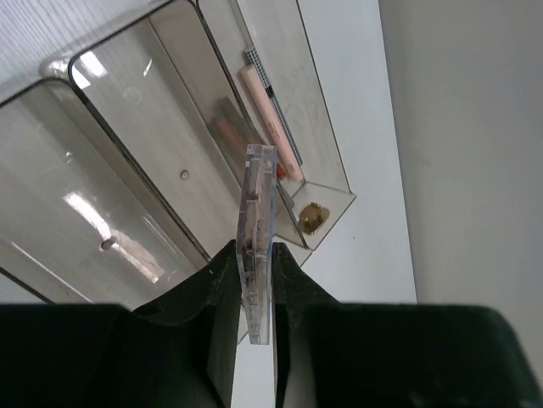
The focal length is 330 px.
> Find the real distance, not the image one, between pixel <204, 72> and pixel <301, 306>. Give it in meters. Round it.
About 0.22 meters, straight-line.
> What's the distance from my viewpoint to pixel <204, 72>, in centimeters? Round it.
It's about 25 centimeters away.
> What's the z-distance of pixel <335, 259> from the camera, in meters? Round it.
Its depth is about 0.48 meters.
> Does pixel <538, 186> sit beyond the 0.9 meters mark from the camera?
No
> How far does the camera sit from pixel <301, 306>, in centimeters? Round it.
Looks like 8 centimeters.
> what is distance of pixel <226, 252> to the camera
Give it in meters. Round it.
Roughly 0.13 meters from the viewpoint.
